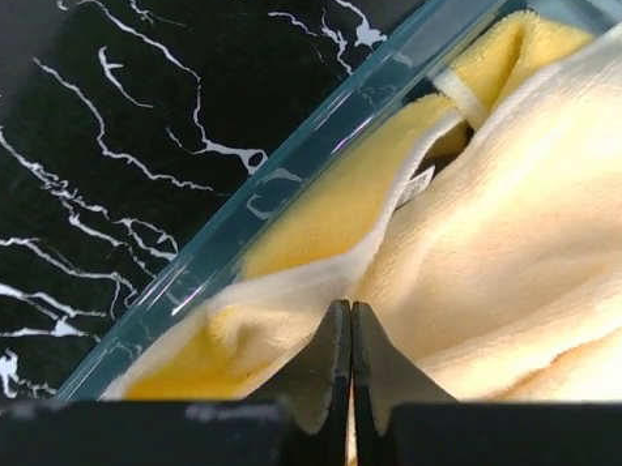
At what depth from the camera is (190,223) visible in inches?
8.81

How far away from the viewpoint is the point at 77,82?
0.686 ft

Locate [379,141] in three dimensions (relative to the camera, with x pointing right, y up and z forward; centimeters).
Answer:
(2.1, 2.8, 15.7)

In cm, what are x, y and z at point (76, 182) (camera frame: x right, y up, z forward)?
(-9.6, 2.1, 22.0)

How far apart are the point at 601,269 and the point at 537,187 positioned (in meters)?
0.032

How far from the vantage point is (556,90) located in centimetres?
14.8

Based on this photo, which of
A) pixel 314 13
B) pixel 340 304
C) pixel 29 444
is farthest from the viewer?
pixel 314 13

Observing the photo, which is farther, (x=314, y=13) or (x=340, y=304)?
(x=314, y=13)

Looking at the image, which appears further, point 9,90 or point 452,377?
point 9,90

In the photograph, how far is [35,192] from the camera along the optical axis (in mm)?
221

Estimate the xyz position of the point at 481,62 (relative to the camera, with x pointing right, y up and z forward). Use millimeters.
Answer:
(57, 57, 167)

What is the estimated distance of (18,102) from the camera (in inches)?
8.32

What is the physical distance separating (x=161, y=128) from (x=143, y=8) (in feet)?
0.147

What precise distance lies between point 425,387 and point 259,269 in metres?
0.077

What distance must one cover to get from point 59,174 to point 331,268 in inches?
5.45

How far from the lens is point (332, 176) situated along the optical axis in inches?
6.14

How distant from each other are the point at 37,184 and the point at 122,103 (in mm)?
50

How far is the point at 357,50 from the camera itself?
204 millimetres

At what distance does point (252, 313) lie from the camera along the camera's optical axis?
0.153 m

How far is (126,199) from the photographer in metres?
0.221

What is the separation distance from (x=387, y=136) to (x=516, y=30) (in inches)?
2.23

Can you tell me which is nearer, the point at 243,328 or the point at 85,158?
the point at 243,328

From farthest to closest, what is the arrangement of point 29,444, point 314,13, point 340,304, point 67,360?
point 67,360 → point 314,13 → point 340,304 → point 29,444
